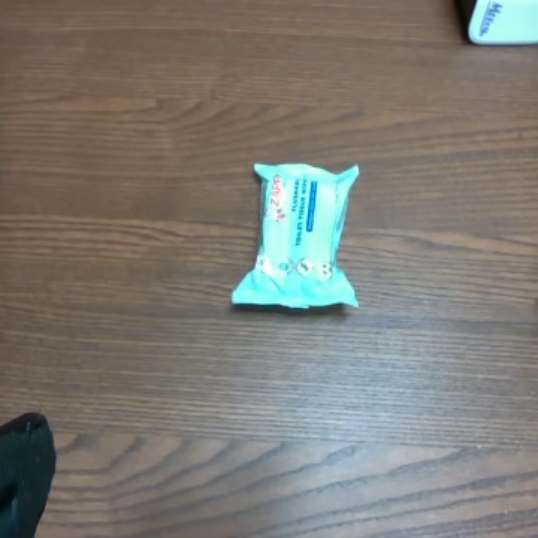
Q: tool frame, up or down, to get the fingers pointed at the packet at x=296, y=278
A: down
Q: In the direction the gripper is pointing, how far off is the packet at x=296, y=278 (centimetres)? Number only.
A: 23.2
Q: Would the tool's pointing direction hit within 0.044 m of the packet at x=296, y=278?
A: Nope.
